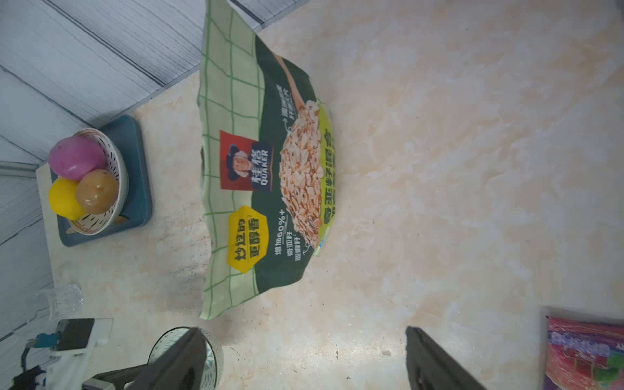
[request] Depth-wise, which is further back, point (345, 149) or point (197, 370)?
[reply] point (345, 149)
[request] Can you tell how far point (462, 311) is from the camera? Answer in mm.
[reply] 272
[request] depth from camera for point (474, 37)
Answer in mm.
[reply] 261
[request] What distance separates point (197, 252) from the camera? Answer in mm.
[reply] 418
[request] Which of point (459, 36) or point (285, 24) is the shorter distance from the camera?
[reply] point (459, 36)
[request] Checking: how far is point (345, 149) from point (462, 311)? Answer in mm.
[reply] 245
